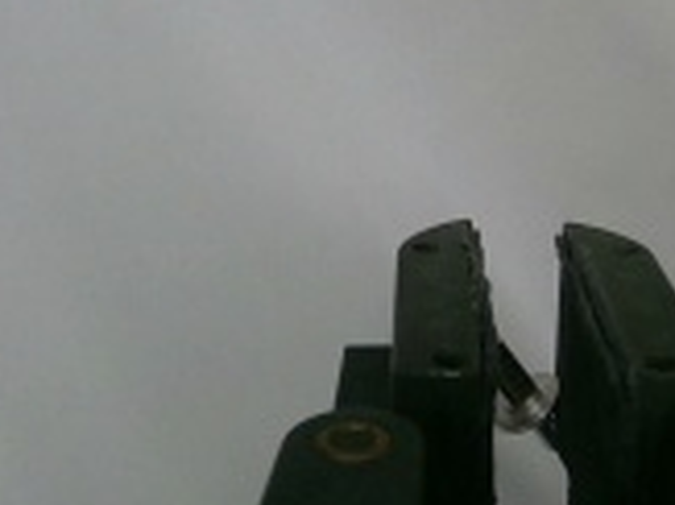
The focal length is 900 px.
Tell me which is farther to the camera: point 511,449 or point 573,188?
point 573,188

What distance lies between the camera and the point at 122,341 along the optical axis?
145 millimetres

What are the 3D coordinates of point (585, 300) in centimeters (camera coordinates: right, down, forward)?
(2.6, 0.5, 9.0)

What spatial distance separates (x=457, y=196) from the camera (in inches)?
5.55

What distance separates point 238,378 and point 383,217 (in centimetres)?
3.3

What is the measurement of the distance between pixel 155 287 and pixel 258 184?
2.3 centimetres

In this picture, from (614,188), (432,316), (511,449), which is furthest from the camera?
(614,188)

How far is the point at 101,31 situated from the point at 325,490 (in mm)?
114

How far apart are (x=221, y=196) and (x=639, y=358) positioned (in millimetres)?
86

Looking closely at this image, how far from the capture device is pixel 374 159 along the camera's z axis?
0.474 feet

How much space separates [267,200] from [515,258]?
0.133 feet

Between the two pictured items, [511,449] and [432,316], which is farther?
[511,449]

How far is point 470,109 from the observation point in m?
0.144

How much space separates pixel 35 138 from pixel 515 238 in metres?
0.081

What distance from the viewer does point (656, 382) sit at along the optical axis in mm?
73

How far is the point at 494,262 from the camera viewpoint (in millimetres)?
138

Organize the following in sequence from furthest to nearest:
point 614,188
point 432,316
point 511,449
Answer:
point 614,188
point 511,449
point 432,316

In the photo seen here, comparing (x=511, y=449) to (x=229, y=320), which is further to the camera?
(x=229, y=320)

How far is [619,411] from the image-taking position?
0.250 ft

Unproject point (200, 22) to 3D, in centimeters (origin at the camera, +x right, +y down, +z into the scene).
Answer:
(-2.3, -3.9, 15.5)

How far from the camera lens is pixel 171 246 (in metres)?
0.147

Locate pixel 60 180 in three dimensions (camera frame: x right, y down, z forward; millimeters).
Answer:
(-45, -12, 153)

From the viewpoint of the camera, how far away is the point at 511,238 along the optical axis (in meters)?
0.138
